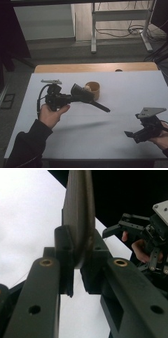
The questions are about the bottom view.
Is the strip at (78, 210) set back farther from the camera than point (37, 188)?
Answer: nope
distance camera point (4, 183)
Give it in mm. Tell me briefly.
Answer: The distance from the camera to point (4, 183) is 374 millimetres.
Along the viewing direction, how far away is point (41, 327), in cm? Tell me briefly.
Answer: The depth of point (41, 327) is 5 centimetres.
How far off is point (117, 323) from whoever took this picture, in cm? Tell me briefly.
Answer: The distance from the camera to point (117, 323) is 7 centimetres.
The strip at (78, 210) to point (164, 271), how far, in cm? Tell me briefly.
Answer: The distance of the strip at (78, 210) from point (164, 271) is about 27 centimetres.
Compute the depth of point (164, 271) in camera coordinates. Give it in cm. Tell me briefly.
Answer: Along the camera's viewing axis, point (164, 271) is 30 centimetres out.
